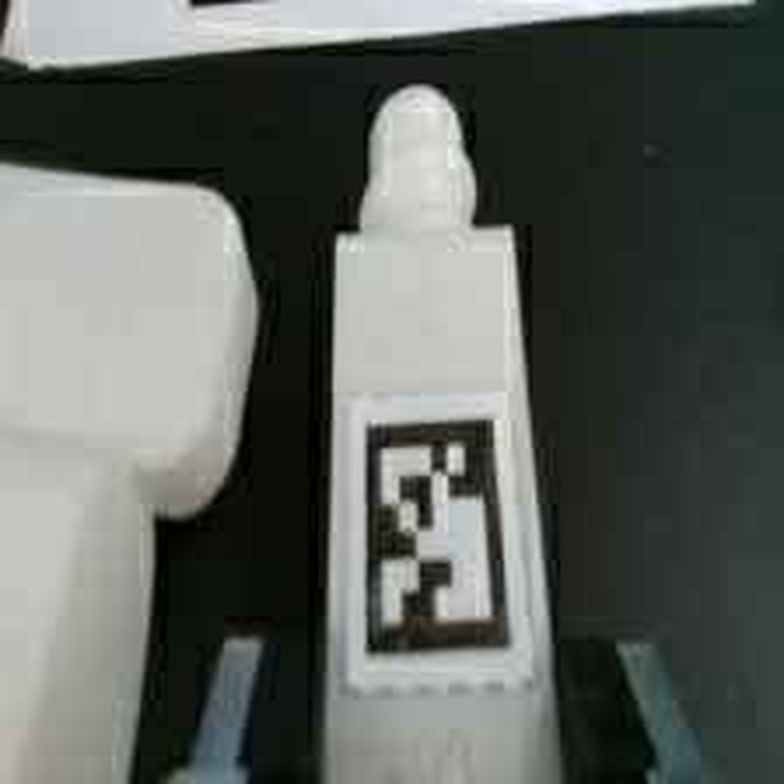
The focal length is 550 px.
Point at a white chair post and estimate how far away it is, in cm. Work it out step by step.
Pixel: (428, 351)
Edges: (334, 435), (526, 435)
Apparent span = 526 - 334 = 192 px
True span ≈ 2.7 cm
Distance from the camera = focal length · true span / apparent span = 550 · 2.7 / 192 = 7.7 cm
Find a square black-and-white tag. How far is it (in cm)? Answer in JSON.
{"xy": [435, 526], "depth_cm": 7.2}
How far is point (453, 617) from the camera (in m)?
0.07
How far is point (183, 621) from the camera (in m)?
0.11
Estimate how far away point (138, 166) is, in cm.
14.1
